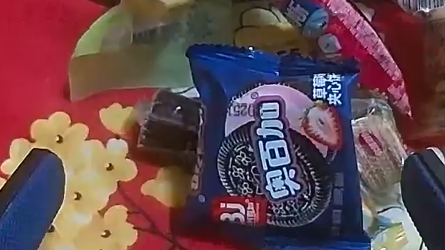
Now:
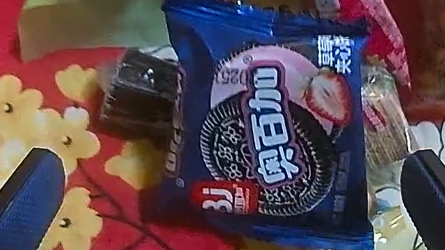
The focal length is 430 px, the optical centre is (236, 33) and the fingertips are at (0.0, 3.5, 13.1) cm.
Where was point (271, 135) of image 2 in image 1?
[276, 157]
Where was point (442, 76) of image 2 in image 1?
[442, 105]
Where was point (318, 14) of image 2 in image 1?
[321, 55]
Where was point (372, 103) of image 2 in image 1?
[370, 131]
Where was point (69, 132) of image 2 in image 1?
[111, 160]
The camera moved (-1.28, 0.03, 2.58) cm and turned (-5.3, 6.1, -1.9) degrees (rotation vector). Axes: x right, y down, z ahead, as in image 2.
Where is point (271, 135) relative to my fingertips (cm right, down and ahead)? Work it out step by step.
Same point in image 1: (276, 157)
Lens distortion: small
Corrected for the turn = (276, 157) rotated by (5.3, -6.1, 1.9) degrees = (226, 115)
Disparity in x = 226 - 271 = -45 px
Pixels from centre = 226 - 236 = -10 px
Depth = (focal length * move right - pixels from centre * move ahead) / disparity = (430 * (-1.28) - (-10) * 2.58) / (-45) = (-550.4 - (-25.8)) / (-45) = -524.6 / (-45) = 11.7 cm
Right of the camera = (x - centre x) * depth / focal length = (271 - 236) * 11.7 / 430 = 1.0 cm
Down from the camera = (y - centre y) * depth / focal length = (135 - 33) * 11.7 / 430 = 2.8 cm
From the fingertips = (right, down, depth) - fingertips = (1.0, 2.8, 11.7) - (0.0, 3.5, 13.1) = (1.0, -0.7, -1.4) cm
If I closed now, would that point be between the fingertips? maybe
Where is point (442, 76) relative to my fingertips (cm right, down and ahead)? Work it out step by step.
Same point in image 1: (442, 105)
Lens distortion: noticeable, but triangulation still works here
Corrected for the turn = (442, 105) rotated by (5.3, -6.1, 1.9) degrees = (385, 68)
Disparity in x = 385 - 442 = -57 px
Pixels from centre = 385 - 236 = 149 px
Depth = (focal length * move right - pixels from centre * move ahead) / disparity = (430 * (-1.28) - 149 * 2.58) / (-57) = (-550.4 - 384.42) / (-57) = -934.82 / (-57) = 16.4 cm
Right of the camera ~ 8.6 cm
Down from the camera ~ 1.8 cm
From the fingertips = (right, down, depth) - fingertips = (8.6, 1.8, 16.4) - (0.0, 3.5, 13.1) = (8.6, -1.7, 3.3) cm
If I closed now, would that point be between the fingertips? no
